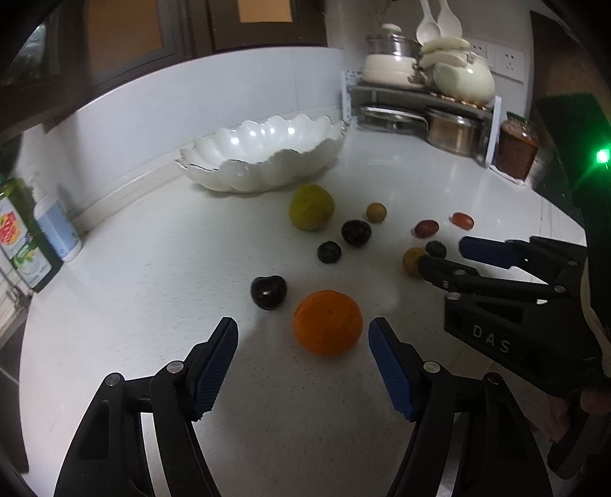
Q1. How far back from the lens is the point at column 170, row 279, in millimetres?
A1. 218

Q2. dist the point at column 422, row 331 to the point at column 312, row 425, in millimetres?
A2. 102

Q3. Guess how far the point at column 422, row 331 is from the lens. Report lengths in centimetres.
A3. 15.3

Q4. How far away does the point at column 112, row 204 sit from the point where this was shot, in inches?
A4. 14.1

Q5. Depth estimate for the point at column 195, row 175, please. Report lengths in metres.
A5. 0.275

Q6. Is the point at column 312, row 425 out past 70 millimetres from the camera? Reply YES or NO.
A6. YES.

